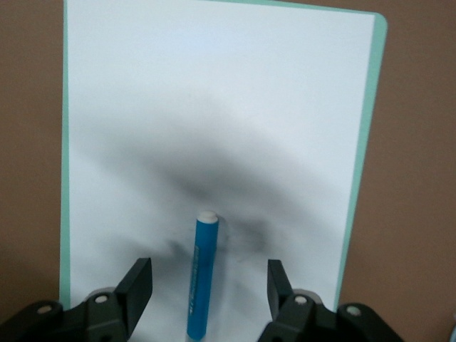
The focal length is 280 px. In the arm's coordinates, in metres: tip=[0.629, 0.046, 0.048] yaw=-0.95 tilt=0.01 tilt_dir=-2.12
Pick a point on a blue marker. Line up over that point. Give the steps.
Blue marker: at (208, 221)
Going straight down, the gripper lands at: (214, 248)
Error right in the picture: about -0.004 m
Error up in the picture: about 0.020 m
Picture right, in the arm's axes = (cos(yaw), sin(yaw)) = (cos(-0.95), sin(-0.95)) = (0.582, -0.813)
Picture up, in the arm's axes = (-sin(yaw), cos(yaw)) = (0.813, 0.582)
Move = error right * picture right + error up * picture up = -0.004 * (0.582, -0.813) + 0.020 * (0.813, 0.582) = (0.014, 0.015) m
Target = tip + move = (0.629, 0.046) + (0.014, 0.015) = (0.643, 0.061) m
Length of the move = sqrt(0.014^2 + 0.015^2) = 0.021 m
Lined up to begin with (within 0.02 m)? 0.021 >= 0.02, so no
